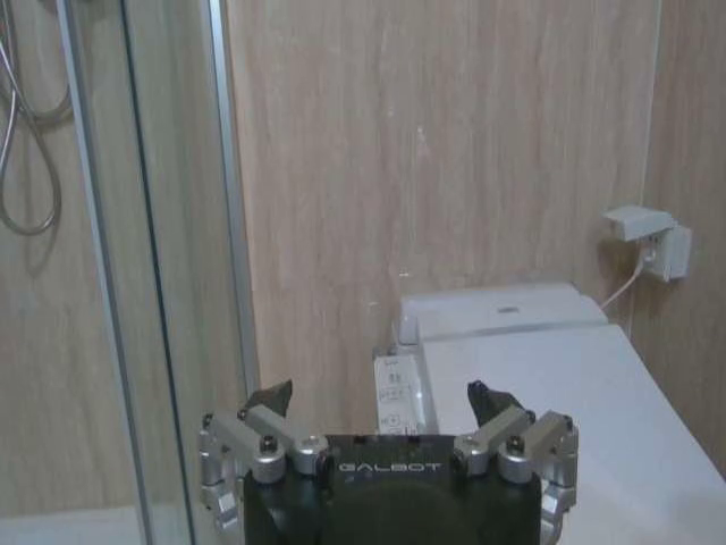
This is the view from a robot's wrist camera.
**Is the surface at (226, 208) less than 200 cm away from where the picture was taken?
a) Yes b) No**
a)

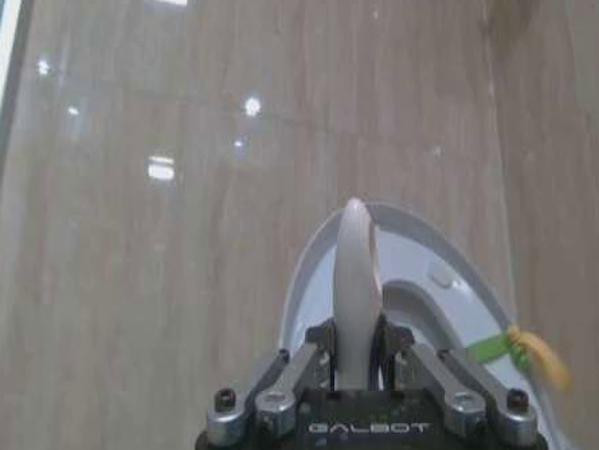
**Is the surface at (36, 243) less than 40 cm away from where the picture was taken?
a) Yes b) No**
b)

